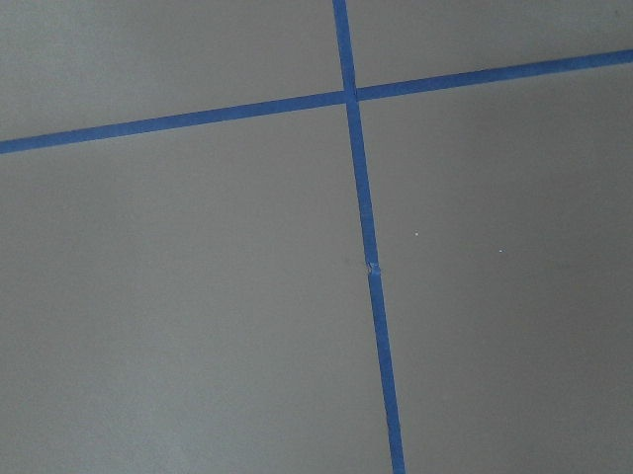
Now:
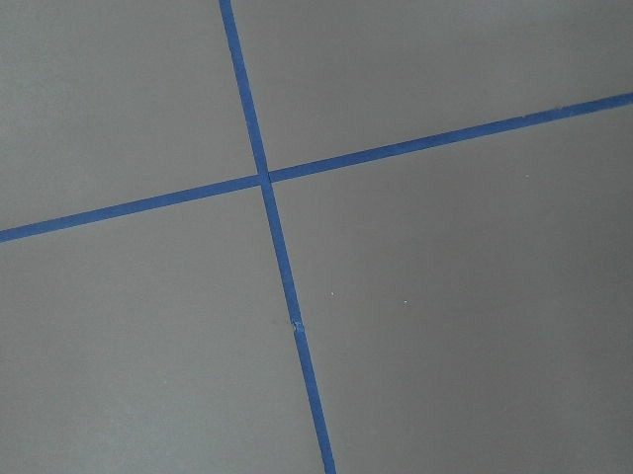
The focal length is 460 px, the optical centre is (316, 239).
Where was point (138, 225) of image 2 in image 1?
[205, 138]
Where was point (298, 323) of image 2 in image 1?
[373, 265]
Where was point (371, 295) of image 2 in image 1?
[460, 240]
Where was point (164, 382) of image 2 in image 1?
[218, 317]
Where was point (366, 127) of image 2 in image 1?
[473, 45]
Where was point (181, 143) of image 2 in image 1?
[261, 49]
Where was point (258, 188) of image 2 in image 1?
[343, 106]
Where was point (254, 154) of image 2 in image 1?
[342, 67]
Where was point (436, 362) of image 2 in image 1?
[529, 324]
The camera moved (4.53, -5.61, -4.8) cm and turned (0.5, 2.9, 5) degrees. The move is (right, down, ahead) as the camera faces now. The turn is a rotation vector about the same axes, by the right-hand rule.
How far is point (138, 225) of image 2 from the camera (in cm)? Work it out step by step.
Match in image 1: (205, 138)
Lens distortion: small
Without the rotation = (205, 138) rotated by (-0.5, -2.9, -5) degrees = (172, 152)
Shift in y = 152 - 225 = -73 px
Pixels from centre = 152 - 239 = -87 px
Depth = (focal length × move down - pixels from centre × move ahead) / shift = (460 × (-5.61) - (-87) × (-4.8)) / (-73) = (-2580.6 - 417.6) / (-73) = -2998.2 / (-73) = 41.1 cm
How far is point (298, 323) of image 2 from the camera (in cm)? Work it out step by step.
Match in image 1: (373, 265)
Lens distortion: small
Without the rotation = (373, 265) rotated by (-0.5, -2.9, -5) degrees = (352, 265)
Shift in y = 265 - 323 = -58 px
Pixels from centre = 265 - 239 = 26 px
Depth = (focal length × move down - pixels from centre × move ahead) / shift = (460 × (-5.61) - 26 × (-4.8)) / (-58) = (-2580.6 - (-124.8)) / (-58) = -2455.8 / (-58) = 42.3 cm
